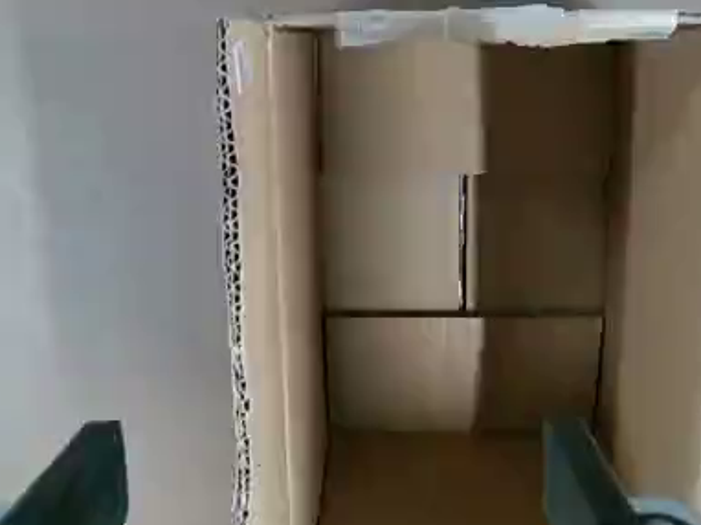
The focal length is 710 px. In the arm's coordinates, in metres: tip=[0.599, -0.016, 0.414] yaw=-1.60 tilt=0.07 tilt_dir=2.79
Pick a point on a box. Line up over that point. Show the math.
Box: pixel (685, 239)
Going straight down, the gripper lands at: (381, 152)
Offset right in the picture ≈ 0.166 m
Offset up in the picture ≈ -0.022 m
Picture right, in the arm's axes = (cos(yaw), sin(yaw)) = (cos(-1.60), sin(-1.60)) = (-0.029, -1.000)
Picture up, in the arm's axes = (-sin(yaw), cos(yaw)) = (1.000, -0.029)
Move = offset right · picture right + offset up · picture up = 0.166 · (-0.029, -1.000) + (-0.022) · (1.000, -0.029) = (-0.027, -0.165) m
New position = tip + move = (0.599, -0.016) + (-0.027, -0.165) = (0.572, -0.181) m
Distance to move = √((-0.027)² + (-0.165)²) = 0.167 m
Lined up already (within 0.02 m)? 0.167 ≥ 0.02, so no
